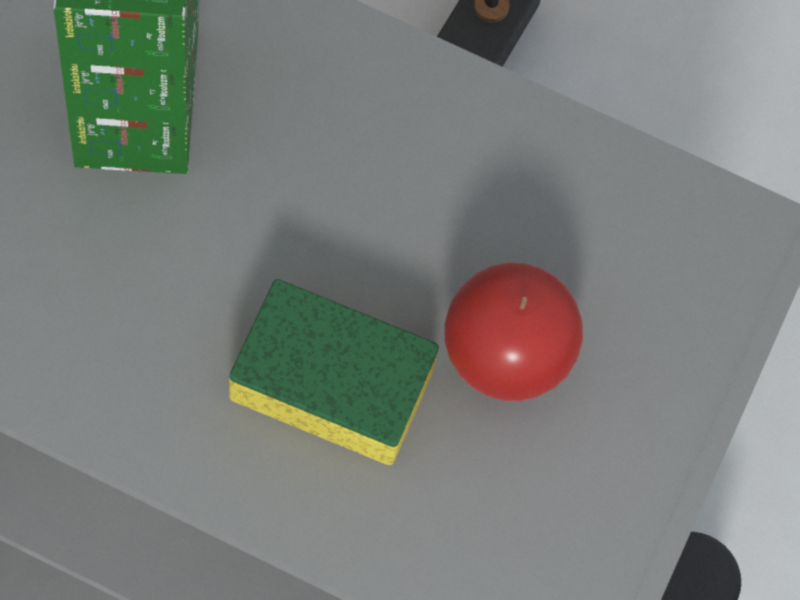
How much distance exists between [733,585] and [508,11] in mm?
509

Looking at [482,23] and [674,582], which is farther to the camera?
[482,23]

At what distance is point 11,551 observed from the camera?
60.38 inches

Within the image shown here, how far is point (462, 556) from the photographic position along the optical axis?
1.08 meters

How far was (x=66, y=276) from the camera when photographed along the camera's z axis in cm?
112.3

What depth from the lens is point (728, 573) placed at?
1.46 m

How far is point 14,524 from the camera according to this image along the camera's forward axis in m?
1.30

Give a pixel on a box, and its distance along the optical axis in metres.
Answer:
(129, 81), 1.058 metres

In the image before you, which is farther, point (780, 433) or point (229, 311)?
point (780, 433)

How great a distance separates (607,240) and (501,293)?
0.11m

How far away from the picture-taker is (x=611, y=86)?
173.6cm

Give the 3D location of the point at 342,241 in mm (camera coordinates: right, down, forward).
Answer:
(-31, -31, 1144)

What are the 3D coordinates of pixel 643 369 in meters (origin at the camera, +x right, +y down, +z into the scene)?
(0.128, 0.037, 1.129)

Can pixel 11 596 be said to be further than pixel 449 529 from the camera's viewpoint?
Yes

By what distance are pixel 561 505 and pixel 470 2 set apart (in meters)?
0.69

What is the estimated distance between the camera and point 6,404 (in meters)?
1.09

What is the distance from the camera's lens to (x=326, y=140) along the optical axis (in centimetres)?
116.6

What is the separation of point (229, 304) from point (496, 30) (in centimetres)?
63.0
